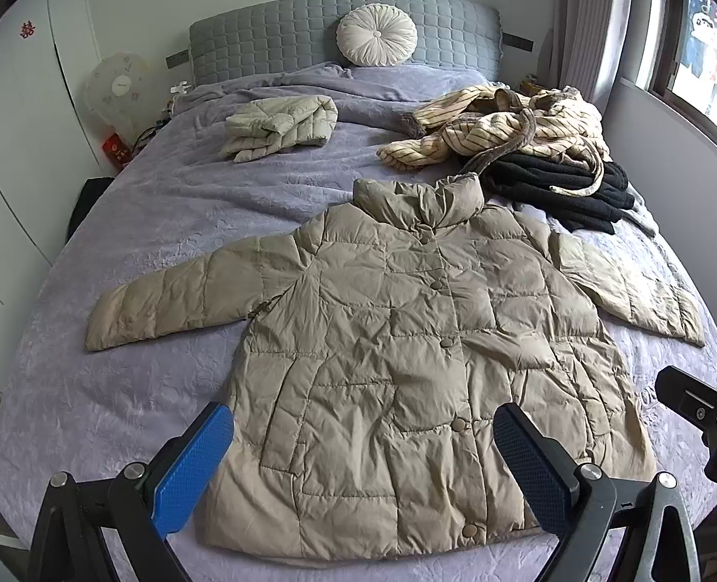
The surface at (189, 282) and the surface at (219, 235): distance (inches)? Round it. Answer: 7in
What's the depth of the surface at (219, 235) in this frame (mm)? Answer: 547mm
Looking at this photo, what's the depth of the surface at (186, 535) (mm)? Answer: 223mm
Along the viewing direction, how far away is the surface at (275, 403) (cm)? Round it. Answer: 30cm
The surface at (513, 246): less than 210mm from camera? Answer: No
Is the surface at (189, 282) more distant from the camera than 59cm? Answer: No
